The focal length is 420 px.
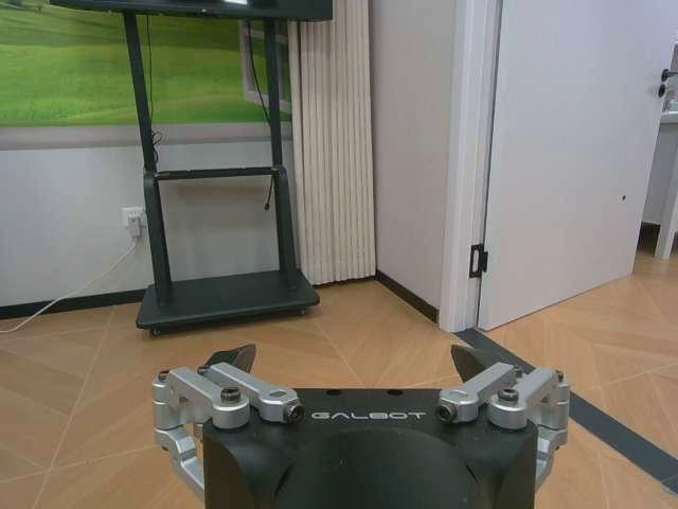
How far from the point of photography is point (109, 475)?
3.032 ft

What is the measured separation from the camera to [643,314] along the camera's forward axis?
1.650 meters

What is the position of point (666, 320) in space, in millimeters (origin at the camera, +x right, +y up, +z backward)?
(1296, -250, -1596)

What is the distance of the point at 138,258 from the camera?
6.031 feet

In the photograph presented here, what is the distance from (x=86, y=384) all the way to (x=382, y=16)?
5.782ft

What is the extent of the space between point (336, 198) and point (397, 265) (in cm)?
41.7

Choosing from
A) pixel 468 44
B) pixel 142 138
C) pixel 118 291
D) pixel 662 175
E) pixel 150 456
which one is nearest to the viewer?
pixel 150 456

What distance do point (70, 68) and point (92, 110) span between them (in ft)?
0.531

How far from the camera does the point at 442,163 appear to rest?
1.463 meters

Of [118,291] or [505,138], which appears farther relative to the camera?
[118,291]

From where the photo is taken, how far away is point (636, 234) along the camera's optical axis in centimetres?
206.9

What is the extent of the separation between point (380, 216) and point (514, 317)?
2.431 ft

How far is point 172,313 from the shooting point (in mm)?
1554

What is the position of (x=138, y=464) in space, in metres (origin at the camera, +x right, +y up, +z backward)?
(-0.455, -0.484, -0.950)

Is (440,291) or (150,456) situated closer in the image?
(150,456)

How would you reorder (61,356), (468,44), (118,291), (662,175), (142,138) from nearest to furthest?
(468,44) → (61,356) → (142,138) → (118,291) → (662,175)

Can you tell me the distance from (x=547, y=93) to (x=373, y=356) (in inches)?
43.43

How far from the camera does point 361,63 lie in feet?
5.868

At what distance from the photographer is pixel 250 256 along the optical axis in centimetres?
200.5

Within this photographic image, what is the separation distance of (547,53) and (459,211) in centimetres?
61.6

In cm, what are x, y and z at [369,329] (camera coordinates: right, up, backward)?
(13.4, -27.9, -159.3)

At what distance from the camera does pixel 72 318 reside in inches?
67.45

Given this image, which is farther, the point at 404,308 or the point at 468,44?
the point at 404,308
